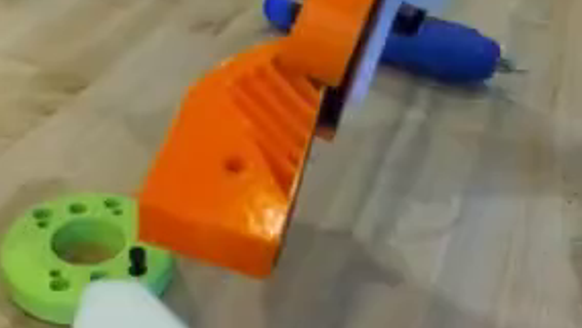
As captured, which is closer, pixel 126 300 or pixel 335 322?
pixel 126 300

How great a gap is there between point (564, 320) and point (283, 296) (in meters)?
0.155

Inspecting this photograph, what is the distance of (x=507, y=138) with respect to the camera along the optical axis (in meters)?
0.564

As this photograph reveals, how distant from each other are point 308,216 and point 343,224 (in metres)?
0.022

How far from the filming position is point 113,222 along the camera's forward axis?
40.4cm

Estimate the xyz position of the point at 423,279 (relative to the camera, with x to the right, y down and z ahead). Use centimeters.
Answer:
(7.5, 6.6, 42.4)

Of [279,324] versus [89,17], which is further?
[89,17]

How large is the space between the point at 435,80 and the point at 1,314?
399mm

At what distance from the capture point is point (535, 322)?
15.96 inches

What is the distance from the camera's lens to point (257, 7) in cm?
71.0

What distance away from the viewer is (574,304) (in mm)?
420

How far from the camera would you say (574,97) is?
24.84 inches

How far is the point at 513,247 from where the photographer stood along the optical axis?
1.502 feet

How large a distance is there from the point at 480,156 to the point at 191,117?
0.373 meters

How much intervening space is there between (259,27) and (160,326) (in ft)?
1.850

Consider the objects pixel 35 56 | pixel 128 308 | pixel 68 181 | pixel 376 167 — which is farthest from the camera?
pixel 35 56

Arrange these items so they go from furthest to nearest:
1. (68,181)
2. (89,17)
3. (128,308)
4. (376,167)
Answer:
(89,17)
(376,167)
(68,181)
(128,308)

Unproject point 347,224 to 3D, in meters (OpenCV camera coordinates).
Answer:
(0.035, 0.037, 0.457)

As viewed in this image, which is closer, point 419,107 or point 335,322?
point 335,322

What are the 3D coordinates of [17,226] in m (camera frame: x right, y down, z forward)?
(-0.145, 0.033, 0.392)

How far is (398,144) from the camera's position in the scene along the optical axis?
0.539 metres

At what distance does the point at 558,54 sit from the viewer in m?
0.698

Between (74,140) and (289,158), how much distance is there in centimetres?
33.3
